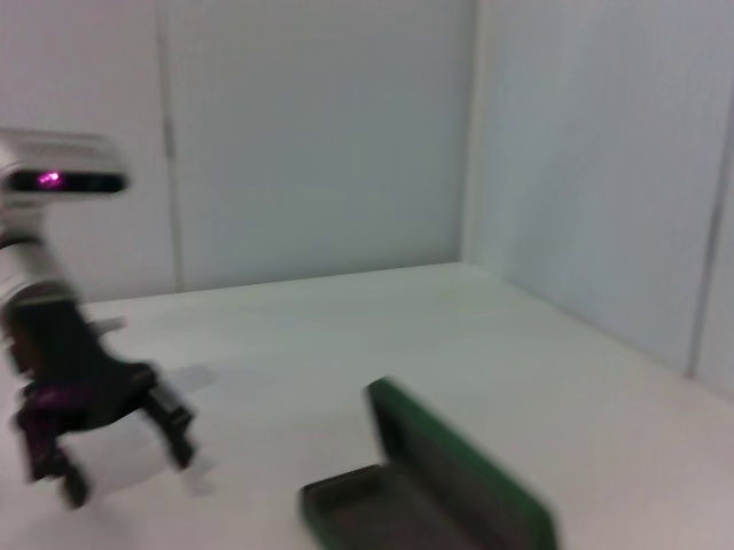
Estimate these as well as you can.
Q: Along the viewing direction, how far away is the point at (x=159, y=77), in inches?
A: Approx. 29.2 inches.
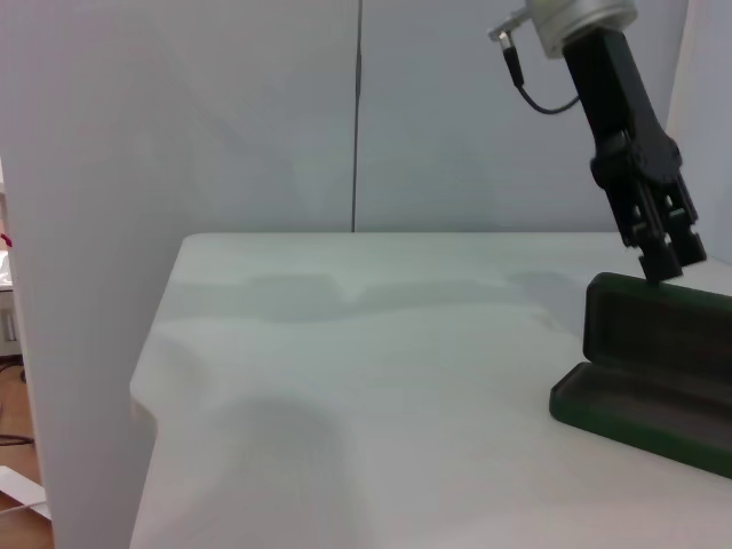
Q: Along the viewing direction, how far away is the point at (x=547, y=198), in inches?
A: Approx. 33.9 inches.
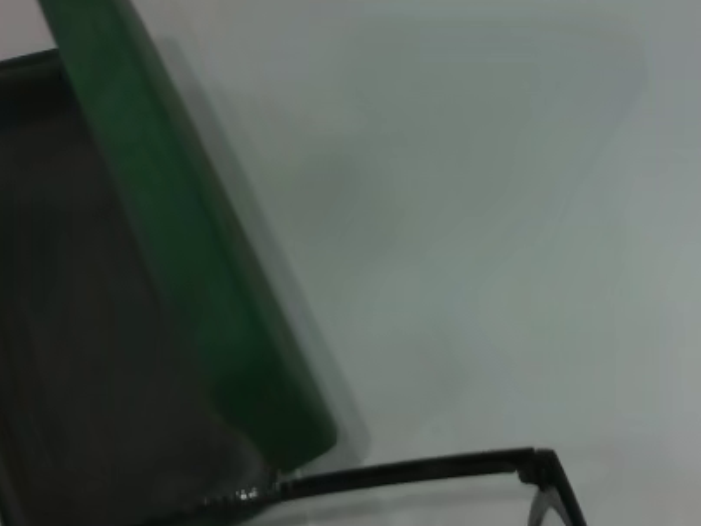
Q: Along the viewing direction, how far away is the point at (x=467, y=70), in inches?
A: Approx. 15.5 inches.
